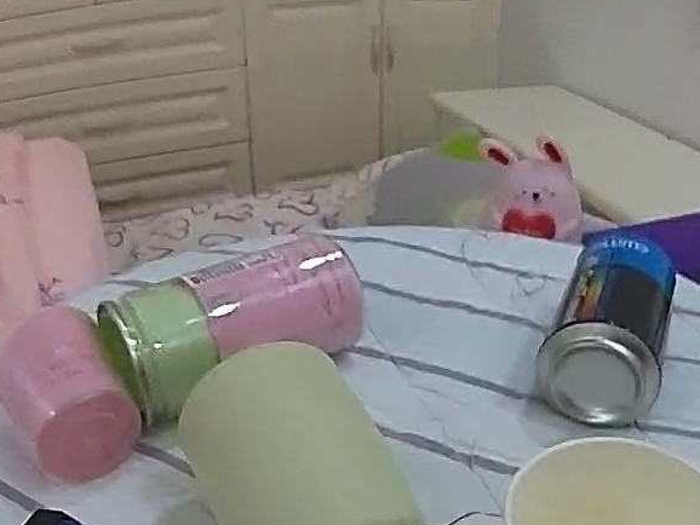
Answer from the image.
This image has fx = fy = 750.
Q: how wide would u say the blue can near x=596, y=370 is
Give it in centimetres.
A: Around 5.7cm
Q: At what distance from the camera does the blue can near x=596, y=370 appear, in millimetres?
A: Around 358mm
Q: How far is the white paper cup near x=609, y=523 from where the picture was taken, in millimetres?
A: Around 229mm
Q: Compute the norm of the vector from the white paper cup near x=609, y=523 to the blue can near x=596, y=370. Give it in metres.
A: Around 0.137m
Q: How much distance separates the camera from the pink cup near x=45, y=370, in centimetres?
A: Around 31.8cm
